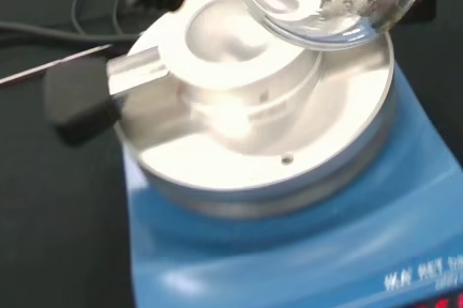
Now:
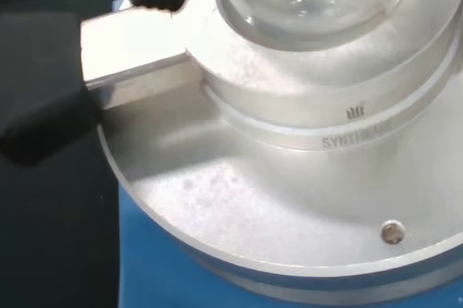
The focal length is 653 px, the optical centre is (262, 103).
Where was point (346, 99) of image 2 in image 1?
[258, 87]
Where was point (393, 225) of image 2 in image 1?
[288, 156]
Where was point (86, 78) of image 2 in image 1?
[111, 93]
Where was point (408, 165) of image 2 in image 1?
[296, 126]
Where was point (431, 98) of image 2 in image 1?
[307, 91]
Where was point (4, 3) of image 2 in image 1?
[25, 81]
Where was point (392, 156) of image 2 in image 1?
[287, 123]
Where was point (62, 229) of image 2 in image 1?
[81, 225]
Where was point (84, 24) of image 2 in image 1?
[108, 65]
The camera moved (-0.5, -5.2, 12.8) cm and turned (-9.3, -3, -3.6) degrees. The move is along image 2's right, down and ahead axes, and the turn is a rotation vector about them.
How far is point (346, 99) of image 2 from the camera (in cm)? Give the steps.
Match in image 1: (258, 87)
Lens distortion: small
With the camera's turn undone = (258, 87) rotated by (9.3, 3, 3.6) degrees = (297, -20)
Parallax in y = -20 - 99 = -119 px
Pixels from centre = -20 - 103 = -123 px
Depth = (focal length × move down - pixels from centre × move ahead) / parallax = (653 × (-5.2) - (-123) × 12.8) / (-119) = (-3395.6 - (-1574.4)) / (-119) = -1821.2 / (-119) = 15.3 cm
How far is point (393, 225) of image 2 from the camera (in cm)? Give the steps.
Match in image 1: (288, 156)
Lens distortion: small
With the camera's turn undone = (288, 156) rotated by (9.3, 3, 3.6) degrees = (322, 52)
Parallax in y = 52 - 225 = -173 px
Pixels from centre = 52 - 103 = -51 px
Depth = (focal length × move down - pixels from centre × move ahead) / parallax = (653 × (-5.2) - (-51) × 12.8) / (-173) = (-3395.6 - (-652.8)) / (-173) = -2742.8 / (-173) = 15.9 cm
